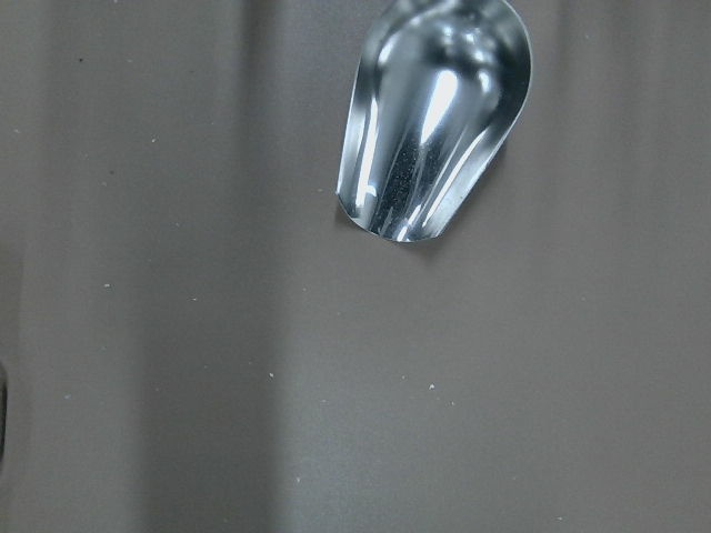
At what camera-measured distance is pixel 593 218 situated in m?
0.326

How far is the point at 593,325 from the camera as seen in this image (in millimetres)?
327

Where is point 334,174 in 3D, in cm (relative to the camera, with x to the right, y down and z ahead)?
(-1.4, -5.7, 32.4)

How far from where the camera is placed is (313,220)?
32.3 cm

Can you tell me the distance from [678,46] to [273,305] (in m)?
0.306

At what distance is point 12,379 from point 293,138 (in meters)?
0.232

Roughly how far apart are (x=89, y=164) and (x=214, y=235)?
0.090m

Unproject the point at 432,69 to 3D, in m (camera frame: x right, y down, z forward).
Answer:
(0.044, -0.112, 0.295)

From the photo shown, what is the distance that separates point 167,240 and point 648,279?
1.002ft

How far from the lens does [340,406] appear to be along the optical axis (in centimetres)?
32.4

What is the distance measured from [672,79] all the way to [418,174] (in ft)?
0.589

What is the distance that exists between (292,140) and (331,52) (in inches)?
2.38

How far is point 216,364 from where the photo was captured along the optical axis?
323 millimetres

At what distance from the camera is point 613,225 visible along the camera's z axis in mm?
327

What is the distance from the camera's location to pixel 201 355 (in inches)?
12.70

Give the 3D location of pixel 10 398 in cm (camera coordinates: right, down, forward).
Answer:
(-21.7, 8.4, 32.0)

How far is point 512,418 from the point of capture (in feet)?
1.071

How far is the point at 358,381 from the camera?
32.5 cm
